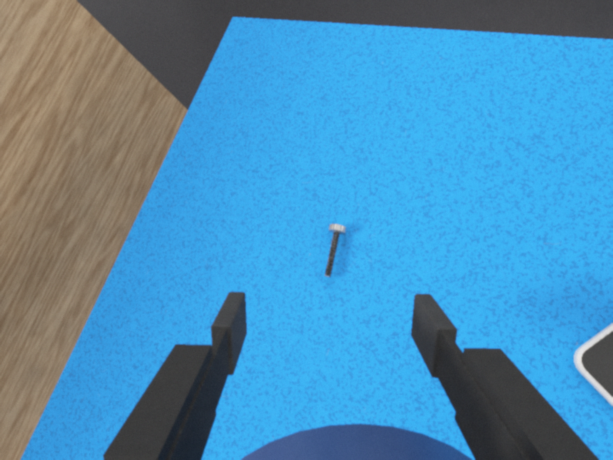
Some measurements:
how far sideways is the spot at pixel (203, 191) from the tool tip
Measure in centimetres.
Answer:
left by 11.8
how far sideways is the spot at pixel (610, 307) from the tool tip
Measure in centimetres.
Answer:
right by 18.5
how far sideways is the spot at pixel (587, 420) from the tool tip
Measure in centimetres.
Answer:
right by 16.0
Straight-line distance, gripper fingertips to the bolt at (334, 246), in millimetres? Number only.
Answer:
113
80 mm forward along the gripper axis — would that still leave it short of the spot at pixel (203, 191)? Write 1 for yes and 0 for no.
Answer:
1
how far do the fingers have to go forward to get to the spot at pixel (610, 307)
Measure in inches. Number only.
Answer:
1.9
